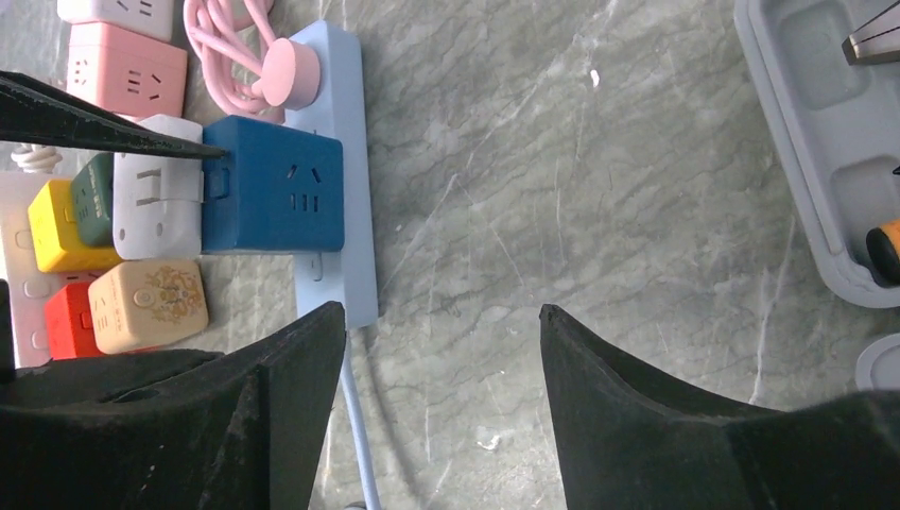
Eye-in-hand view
**pick one, left or right: which side of the pale blue power strip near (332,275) is the plug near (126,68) on in the picture?
A. right
B. left**
B

**Direction check: does moving the blue cube socket to the plug mean going left or right in the image?
A. left
B. right**
A

**Picture the gripper moving 0.12 m forward the way it points: would its fingertips end up past the pale blue power strip?
A. No
B. Yes**
B

**On screen, must the pale blue power strip move down or up to reach the plug?
A. down
B. up**
B

